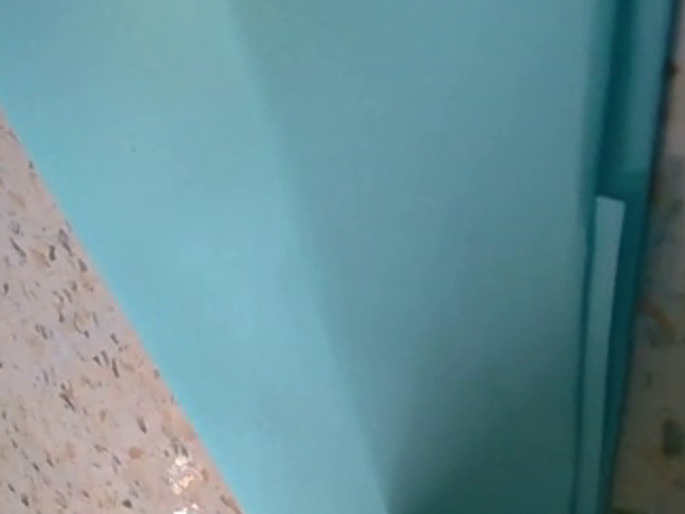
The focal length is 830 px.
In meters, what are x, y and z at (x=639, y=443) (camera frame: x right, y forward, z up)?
(0.025, 0.067, -0.016)

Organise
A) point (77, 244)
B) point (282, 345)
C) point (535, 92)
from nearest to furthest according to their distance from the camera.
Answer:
point (535, 92), point (282, 345), point (77, 244)

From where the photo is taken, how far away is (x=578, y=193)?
63 millimetres

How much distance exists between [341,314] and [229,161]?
0.068 ft

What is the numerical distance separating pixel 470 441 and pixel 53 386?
85 mm

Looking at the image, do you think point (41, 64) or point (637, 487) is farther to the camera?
point (41, 64)

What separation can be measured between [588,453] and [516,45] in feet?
0.11

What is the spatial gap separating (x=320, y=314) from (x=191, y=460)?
0.135 ft

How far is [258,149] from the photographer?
0.09 m

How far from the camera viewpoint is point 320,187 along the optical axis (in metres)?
0.08

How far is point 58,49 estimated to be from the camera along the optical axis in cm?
10.8

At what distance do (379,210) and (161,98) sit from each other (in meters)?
0.03

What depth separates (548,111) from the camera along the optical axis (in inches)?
2.48

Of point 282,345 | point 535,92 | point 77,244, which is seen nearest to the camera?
point 535,92

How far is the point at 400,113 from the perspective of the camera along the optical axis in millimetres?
73

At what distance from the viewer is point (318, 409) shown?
3.64 inches

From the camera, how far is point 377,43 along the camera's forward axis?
0.238ft

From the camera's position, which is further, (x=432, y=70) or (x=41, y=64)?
(x=41, y=64)

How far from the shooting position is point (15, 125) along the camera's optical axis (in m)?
0.12

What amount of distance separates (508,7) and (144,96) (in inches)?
1.94

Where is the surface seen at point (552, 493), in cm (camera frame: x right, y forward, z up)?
(1.9, 7.3, -2.2)

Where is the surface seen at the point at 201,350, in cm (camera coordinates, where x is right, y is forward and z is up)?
(-1.8, 10.6, -1.2)
